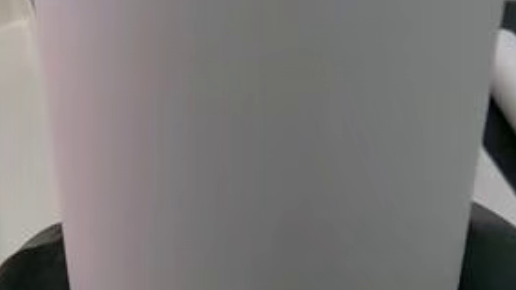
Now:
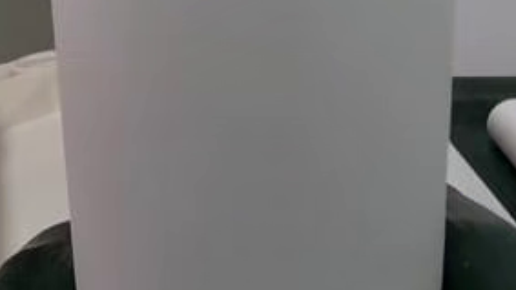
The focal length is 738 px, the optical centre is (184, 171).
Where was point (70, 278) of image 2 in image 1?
on the gripper
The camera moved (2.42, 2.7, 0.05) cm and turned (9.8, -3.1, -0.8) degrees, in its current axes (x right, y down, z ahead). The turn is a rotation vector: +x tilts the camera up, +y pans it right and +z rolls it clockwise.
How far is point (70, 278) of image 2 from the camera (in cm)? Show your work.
Match in image 1: it moves with the camera, so can't triangulate
Depth by eye: about 7.3 cm
